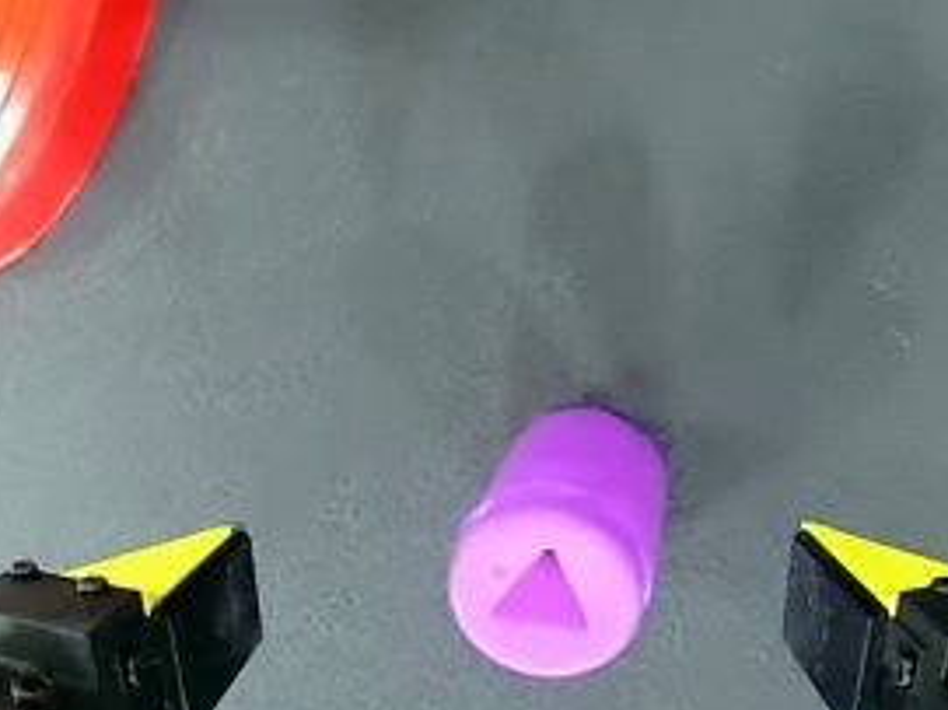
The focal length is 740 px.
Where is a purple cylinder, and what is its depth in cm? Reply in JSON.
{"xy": [557, 543], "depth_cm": 10.1}
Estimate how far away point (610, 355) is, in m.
0.155
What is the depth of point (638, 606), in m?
0.101
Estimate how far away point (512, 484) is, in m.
0.112
